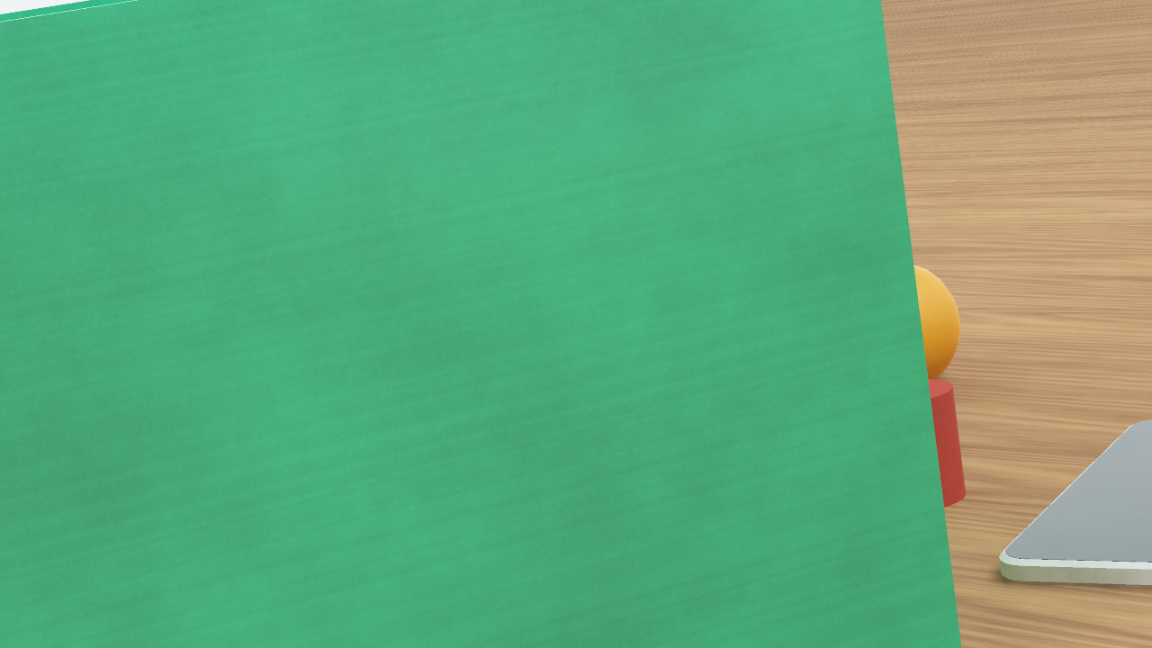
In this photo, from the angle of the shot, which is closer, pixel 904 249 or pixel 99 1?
pixel 904 249

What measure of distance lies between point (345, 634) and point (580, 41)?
15.4 centimetres

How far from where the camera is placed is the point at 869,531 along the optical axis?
0.570 meters

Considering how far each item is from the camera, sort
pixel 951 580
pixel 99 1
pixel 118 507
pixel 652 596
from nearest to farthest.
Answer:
pixel 118 507 < pixel 652 596 < pixel 951 580 < pixel 99 1

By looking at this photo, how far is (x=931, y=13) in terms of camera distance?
311.9cm

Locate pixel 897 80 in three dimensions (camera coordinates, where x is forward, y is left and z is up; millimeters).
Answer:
(2251, -338, 255)

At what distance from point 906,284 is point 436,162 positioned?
136 millimetres

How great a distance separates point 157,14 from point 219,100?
0.023 meters

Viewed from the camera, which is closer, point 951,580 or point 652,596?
point 652,596

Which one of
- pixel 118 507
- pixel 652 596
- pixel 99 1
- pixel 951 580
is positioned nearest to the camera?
pixel 118 507

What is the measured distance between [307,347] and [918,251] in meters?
0.802

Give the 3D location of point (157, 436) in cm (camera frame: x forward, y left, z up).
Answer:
(49.0, 9.6, -2.6)

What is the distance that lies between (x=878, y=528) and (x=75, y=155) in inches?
9.17

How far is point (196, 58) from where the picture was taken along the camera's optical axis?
1.588 feet

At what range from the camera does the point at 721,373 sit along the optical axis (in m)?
0.547

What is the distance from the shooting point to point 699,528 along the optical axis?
0.549 metres

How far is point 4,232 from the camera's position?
471 millimetres

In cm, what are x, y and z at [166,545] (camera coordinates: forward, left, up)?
(49.4, 9.4, -5.1)

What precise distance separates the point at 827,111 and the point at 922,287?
0.370 m

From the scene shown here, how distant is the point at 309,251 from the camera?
500 millimetres

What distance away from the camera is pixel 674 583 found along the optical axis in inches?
21.58

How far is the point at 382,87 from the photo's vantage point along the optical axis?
1.648 ft
